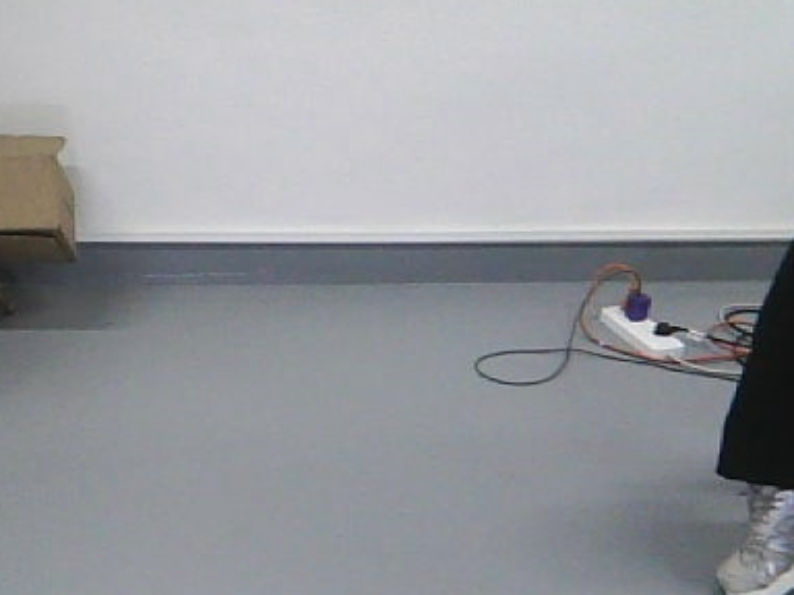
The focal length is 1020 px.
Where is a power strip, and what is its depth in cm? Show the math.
Location: (639, 335)
Edge pixels: (601, 316), (682, 351)
Apparent size = sqrt((682 - 601)^2 + (351 - 316)^2) = 88 px
True size ≈ 20.3 cm
Distance from the camera = focal length * true size / apparent size = 1020 * 20.3 / 88 = 235.3 cm
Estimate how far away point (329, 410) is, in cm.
199.0
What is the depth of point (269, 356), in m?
2.178
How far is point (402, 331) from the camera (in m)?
2.295
